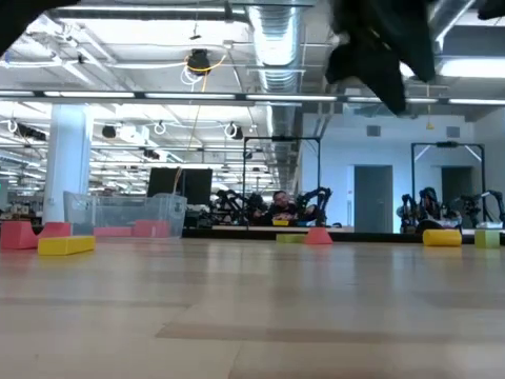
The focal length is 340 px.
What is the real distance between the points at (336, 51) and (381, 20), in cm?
10.9
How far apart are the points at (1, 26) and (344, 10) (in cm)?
35.1
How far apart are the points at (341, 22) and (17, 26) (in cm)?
34.2
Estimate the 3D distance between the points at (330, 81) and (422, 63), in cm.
13.4
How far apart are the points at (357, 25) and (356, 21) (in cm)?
0.7
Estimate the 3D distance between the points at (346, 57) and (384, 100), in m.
0.059
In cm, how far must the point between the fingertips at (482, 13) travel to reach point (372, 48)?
17.7
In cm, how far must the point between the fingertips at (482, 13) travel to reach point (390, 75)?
18.6
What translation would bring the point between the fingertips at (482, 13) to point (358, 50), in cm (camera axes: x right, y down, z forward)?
-16.0, 7.2, -7.2
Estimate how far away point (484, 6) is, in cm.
39.2
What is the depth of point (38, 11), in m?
0.369
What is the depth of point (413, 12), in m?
0.248
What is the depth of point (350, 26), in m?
0.303
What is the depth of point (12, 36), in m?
0.370
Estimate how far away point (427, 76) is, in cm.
24.9
